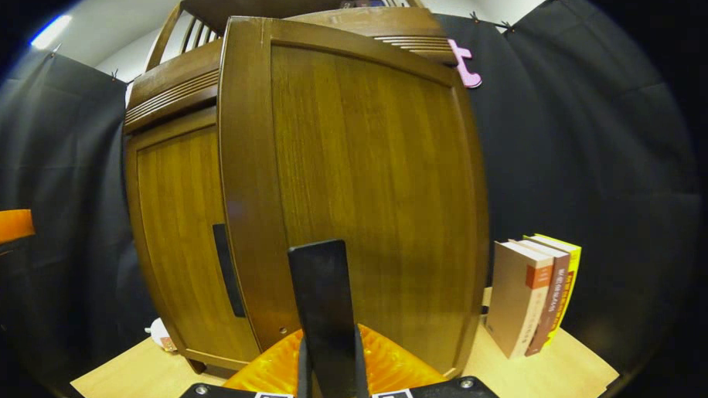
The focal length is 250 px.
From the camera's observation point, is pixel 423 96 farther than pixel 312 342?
Yes

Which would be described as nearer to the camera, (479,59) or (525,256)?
(525,256)

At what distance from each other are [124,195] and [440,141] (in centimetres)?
103.6

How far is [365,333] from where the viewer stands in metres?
0.125

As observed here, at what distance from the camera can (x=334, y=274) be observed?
128 millimetres

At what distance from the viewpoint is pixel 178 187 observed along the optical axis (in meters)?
0.323

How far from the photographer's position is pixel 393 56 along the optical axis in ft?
0.685

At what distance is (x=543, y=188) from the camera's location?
32.29 inches

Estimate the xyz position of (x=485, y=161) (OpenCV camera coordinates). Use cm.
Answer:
(50.7, -16.9, 84.8)

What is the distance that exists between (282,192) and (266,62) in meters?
0.105

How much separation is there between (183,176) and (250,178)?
10.88 inches

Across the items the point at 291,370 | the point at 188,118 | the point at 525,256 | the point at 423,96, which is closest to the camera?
the point at 291,370

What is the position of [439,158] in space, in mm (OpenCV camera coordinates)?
(89, -49, 244)

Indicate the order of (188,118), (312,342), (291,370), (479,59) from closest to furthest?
(291,370), (312,342), (188,118), (479,59)

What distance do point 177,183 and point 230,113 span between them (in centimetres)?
28.6

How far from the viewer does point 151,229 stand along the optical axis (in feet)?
1.089

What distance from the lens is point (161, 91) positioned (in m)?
0.291

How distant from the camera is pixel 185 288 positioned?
1.111 feet

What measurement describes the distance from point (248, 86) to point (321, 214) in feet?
0.362

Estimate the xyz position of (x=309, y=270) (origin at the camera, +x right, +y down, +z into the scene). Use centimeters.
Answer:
(-2.2, 4.2, 12.1)

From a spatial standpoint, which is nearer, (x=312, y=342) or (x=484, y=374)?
(x=312, y=342)

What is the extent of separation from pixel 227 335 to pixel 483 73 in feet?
4.278

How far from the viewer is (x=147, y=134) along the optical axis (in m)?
0.310
